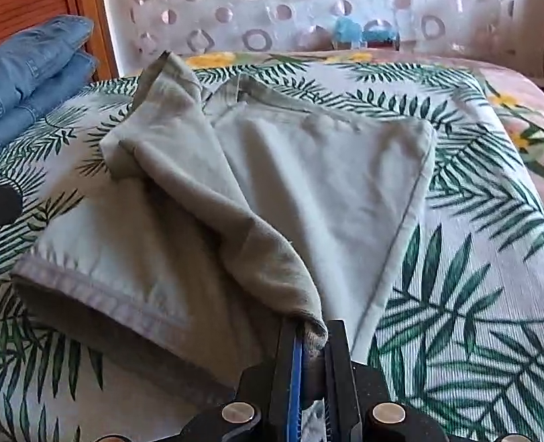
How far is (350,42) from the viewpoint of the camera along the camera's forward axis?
85.61 inches

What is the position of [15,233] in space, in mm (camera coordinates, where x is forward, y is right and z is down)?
(251, -166, 6)

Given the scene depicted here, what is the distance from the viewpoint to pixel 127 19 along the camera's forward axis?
7.895 feet

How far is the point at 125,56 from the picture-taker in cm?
254.2

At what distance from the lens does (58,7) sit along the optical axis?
129.5 cm

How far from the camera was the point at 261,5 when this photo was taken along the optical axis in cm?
223.5

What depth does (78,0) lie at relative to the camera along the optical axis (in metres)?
1.405

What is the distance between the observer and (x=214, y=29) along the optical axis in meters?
2.361

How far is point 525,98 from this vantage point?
1229 millimetres

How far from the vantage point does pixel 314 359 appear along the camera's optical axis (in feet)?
0.394
